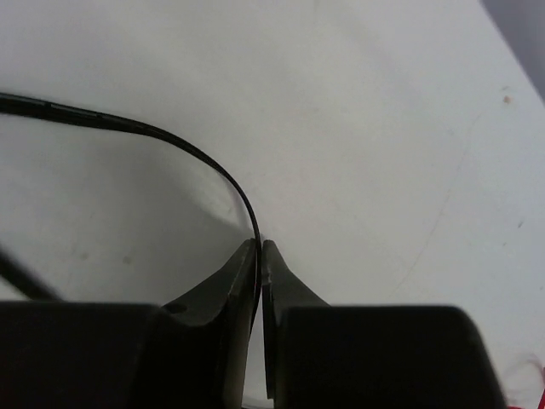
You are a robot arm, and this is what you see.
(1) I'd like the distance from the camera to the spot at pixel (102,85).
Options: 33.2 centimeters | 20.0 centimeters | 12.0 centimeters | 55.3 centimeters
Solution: 12.0 centimeters
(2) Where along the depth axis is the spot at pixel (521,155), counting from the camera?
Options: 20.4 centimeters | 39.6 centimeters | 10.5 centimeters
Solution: 20.4 centimeters
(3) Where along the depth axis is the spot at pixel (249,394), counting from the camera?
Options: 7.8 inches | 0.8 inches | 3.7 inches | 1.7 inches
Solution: 3.7 inches
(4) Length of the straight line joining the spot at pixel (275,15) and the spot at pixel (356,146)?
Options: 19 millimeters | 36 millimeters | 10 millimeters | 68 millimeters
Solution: 68 millimeters
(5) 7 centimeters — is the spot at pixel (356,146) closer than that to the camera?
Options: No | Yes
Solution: No
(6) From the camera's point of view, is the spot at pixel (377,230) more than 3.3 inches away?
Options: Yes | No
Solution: Yes
